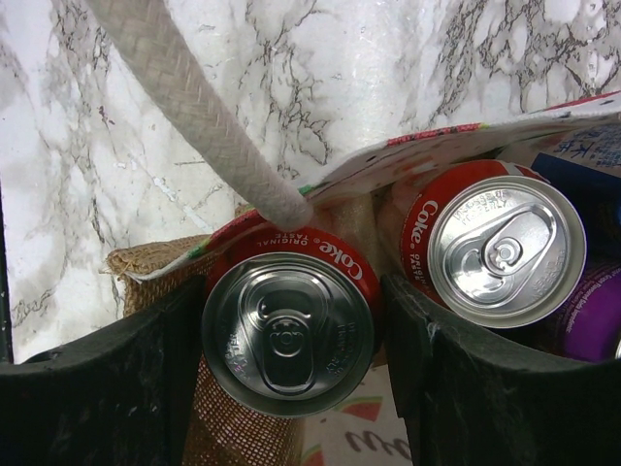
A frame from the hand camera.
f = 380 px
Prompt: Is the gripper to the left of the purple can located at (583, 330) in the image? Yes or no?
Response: Yes.

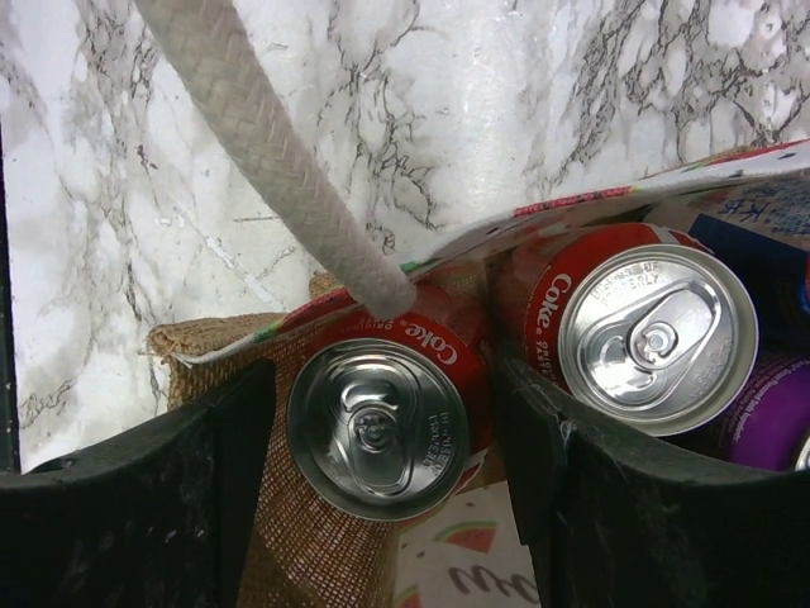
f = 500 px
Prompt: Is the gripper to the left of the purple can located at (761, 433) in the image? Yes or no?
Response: Yes.

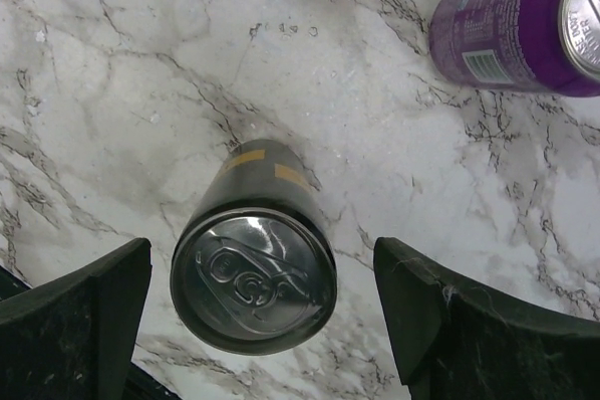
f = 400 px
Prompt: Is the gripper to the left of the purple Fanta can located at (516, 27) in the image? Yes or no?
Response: Yes.

